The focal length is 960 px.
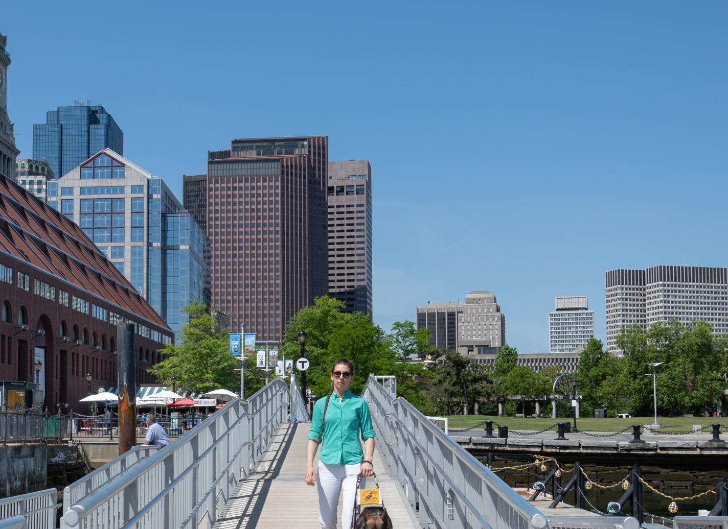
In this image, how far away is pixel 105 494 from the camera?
582 cm

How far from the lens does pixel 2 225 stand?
7256cm

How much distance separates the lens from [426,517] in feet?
37.9

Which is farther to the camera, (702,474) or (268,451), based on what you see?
(702,474)

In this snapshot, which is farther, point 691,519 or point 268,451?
point 268,451

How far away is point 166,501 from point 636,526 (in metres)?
4.50

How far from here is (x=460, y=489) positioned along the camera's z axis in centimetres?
785

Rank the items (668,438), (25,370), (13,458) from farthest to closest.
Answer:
1. (25,370)
2. (668,438)
3. (13,458)

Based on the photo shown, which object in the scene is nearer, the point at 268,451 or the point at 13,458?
the point at 268,451

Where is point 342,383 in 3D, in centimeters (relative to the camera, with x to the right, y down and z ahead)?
(-20, 110, 880)

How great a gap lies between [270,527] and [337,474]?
114 inches

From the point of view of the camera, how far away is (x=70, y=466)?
126 ft

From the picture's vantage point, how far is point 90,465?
40.3 metres

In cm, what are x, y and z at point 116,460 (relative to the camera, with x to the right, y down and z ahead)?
(-292, 232, 1116)

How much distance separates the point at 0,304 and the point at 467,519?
207 ft

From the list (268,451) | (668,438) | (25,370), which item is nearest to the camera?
(268,451)

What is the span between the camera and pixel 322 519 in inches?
357

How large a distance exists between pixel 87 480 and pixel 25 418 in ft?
86.6

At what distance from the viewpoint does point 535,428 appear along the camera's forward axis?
7798 cm

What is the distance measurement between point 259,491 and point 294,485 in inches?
30.2

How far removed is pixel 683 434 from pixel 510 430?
1234 centimetres

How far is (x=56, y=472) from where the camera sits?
37.0 metres

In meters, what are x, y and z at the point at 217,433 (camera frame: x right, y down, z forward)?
(-1.94, 2.23, 12.55)
